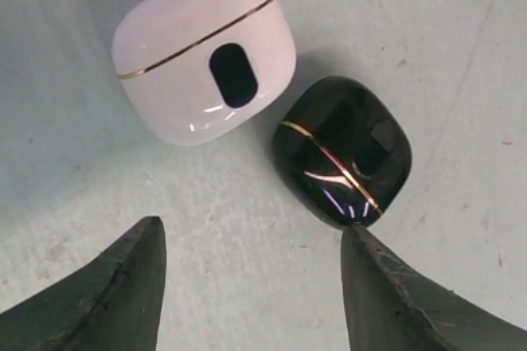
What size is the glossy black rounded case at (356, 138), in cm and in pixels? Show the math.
Physical span ≈ 4.2 cm
Edge pixels: (305, 198), (384, 106)
Span in the image = √((384 - 305)² + (198 - 106)²) = 121 px
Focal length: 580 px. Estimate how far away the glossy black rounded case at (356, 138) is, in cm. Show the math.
Depth = focal length × physical span / span in the image = 580 × 4.2 / 121 = 20.1 cm
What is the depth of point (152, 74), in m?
0.158
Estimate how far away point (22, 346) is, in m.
0.075
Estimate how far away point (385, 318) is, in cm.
10.1
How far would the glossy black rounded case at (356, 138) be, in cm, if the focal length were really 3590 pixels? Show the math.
Depth = focal length × physical span / span in the image = 3590 × 4.2 / 121 = 124.6 cm
